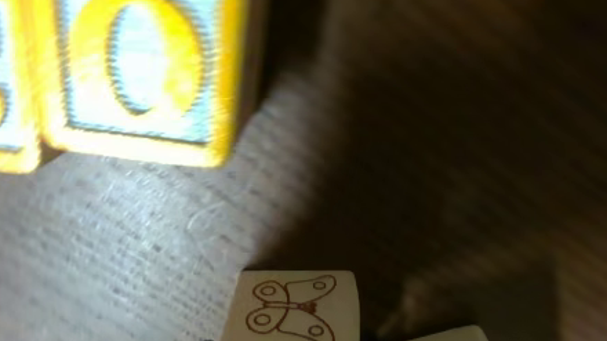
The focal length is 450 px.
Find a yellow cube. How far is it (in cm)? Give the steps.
Location: (140, 25)
Edge pixels: (36, 65), (243, 65)
Size in pixels = 243 - 36 = 207 px
True size ≈ 3.0 cm
Depth = focal length × true size / size in pixels = 450 × 3.0 / 207 = 6.5 cm
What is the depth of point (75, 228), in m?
0.11
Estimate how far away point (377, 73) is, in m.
0.09
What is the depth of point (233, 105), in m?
0.07
